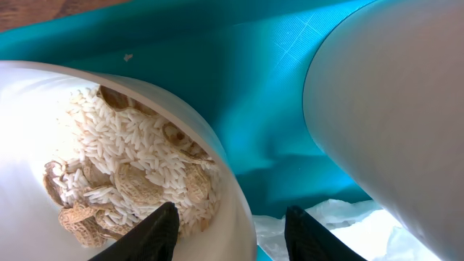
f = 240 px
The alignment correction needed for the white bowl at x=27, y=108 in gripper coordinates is 87 millimetres to the left and 37 millimetres up.
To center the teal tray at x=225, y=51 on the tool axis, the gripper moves 2 millimetres to the left and 59 millimetres up.
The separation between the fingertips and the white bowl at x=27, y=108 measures 97 millimetres.
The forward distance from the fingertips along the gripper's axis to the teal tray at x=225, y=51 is 31 millimetres.
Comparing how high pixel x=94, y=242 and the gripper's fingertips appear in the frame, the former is lower.
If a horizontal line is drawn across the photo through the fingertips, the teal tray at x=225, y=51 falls above it.
